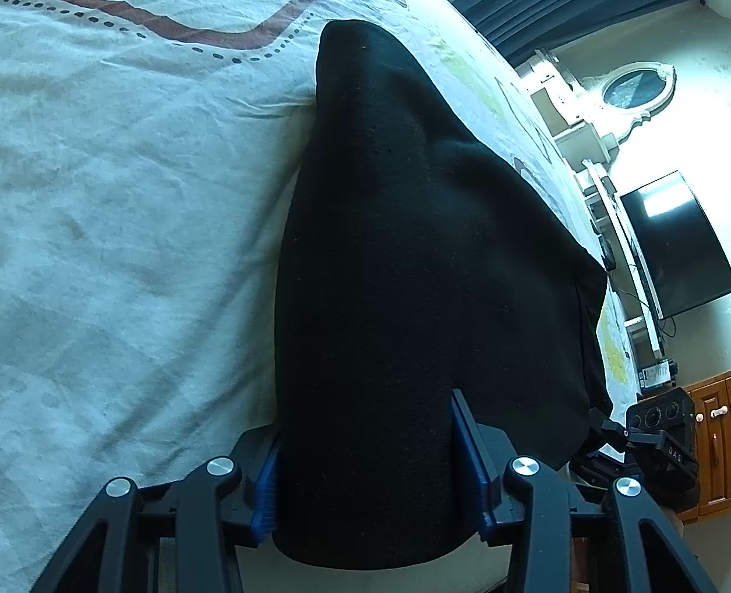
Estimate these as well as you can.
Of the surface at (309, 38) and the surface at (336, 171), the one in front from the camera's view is the surface at (336, 171).
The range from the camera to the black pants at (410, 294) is 11.1 cm.
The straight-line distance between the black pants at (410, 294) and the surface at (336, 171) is 5.0 cm.
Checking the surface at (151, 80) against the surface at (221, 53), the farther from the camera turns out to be the surface at (221, 53).
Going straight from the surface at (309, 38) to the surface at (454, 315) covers 21.0 cm.
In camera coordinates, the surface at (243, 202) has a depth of 11.8 cm.
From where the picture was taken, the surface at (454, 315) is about 12.3 cm away.
